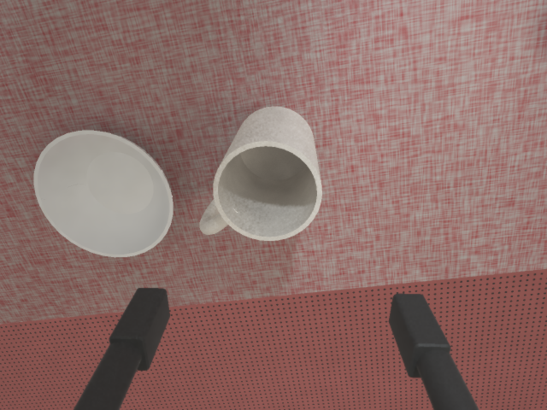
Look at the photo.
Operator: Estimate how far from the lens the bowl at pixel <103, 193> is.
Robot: 33.4 centimetres
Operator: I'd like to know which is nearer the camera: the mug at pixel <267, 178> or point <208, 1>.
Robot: point <208, 1>
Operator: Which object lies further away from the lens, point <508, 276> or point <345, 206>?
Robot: point <508, 276>
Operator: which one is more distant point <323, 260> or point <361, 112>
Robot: point <323, 260>
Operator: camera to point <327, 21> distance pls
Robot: 26.8 centimetres
